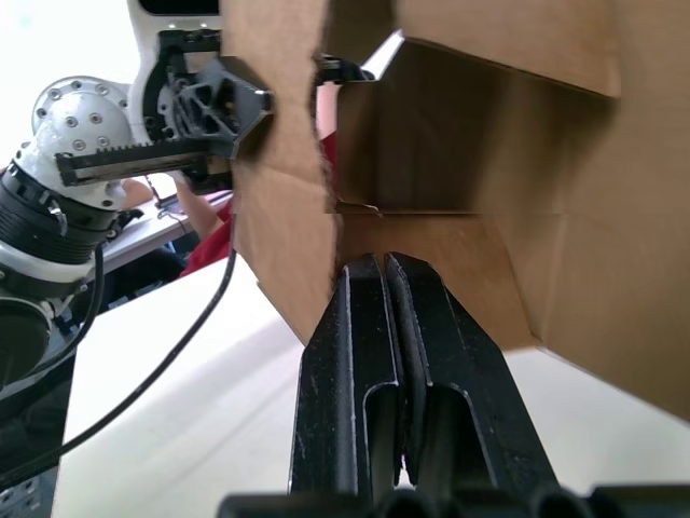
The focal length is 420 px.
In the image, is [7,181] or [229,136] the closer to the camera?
[229,136]

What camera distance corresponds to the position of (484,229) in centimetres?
14.5

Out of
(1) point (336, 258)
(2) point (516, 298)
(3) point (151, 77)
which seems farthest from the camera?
(3) point (151, 77)

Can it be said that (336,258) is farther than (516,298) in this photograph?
No

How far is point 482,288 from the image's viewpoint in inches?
4.92

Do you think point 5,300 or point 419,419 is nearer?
point 419,419

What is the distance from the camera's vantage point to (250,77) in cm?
11.3

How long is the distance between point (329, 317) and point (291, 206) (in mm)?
41

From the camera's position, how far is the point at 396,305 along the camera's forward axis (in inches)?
2.96

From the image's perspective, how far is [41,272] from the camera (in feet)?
0.78

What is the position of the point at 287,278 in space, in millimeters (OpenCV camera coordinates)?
(-15, 6, 111)

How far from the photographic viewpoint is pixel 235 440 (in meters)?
0.32

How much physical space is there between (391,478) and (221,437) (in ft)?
1.00

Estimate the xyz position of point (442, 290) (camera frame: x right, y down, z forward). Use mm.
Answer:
(17, 6, 76)

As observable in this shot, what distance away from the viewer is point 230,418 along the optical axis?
34.1 centimetres

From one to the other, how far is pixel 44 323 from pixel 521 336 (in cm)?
27.4

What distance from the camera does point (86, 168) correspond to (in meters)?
0.14

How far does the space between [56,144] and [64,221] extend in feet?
0.14

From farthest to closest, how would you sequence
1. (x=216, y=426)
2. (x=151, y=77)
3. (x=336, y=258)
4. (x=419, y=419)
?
1. (x=216, y=426)
2. (x=151, y=77)
3. (x=336, y=258)
4. (x=419, y=419)

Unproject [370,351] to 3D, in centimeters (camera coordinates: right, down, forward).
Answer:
(0.4, 1.4, 6.4)

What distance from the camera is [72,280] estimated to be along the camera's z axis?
0.26m

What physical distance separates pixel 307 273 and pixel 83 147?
0.18 m

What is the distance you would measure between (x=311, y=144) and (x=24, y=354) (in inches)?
10.26
